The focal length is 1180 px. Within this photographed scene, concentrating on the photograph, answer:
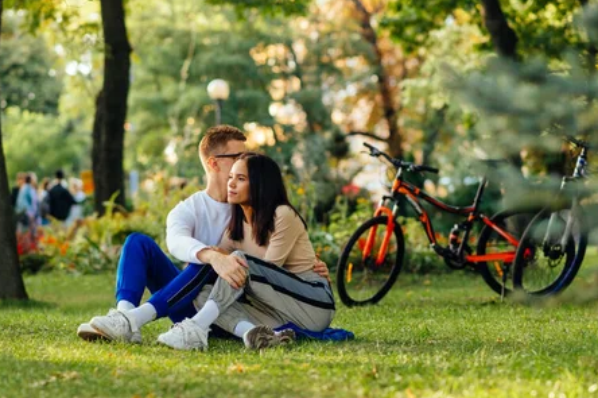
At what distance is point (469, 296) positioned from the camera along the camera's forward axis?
1198 centimetres

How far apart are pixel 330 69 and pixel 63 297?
3466 cm

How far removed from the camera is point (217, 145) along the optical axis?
25.6 feet

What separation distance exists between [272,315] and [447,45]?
75.6 ft

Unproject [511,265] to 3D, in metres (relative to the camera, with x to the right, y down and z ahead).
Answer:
(1.99, 0.62, 11.06)

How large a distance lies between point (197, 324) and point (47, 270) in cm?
1154

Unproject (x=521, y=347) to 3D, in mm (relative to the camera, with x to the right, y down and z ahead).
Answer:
(1321, 878, 6994)

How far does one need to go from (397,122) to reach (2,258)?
32993 millimetres

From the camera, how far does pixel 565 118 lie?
4057 millimetres

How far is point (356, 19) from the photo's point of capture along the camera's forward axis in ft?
146

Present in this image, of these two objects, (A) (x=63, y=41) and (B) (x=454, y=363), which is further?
(A) (x=63, y=41)

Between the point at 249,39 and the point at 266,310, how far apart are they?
41384 millimetres

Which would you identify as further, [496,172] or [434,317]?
[434,317]

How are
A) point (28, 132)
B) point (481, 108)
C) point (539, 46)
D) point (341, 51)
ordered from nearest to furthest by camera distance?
1. point (481, 108)
2. point (539, 46)
3. point (341, 51)
4. point (28, 132)

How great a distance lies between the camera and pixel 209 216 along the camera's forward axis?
25.2ft

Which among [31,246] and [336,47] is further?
[336,47]

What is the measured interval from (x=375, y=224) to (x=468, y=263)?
92 cm

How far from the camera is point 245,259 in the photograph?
7053mm

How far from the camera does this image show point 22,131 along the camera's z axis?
58.9m

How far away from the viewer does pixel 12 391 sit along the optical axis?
210 inches

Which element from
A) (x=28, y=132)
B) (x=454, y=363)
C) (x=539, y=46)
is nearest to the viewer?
(x=454, y=363)

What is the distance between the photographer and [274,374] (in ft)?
19.0

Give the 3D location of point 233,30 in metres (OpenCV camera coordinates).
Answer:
(-2.70, -6.95, 48.78)
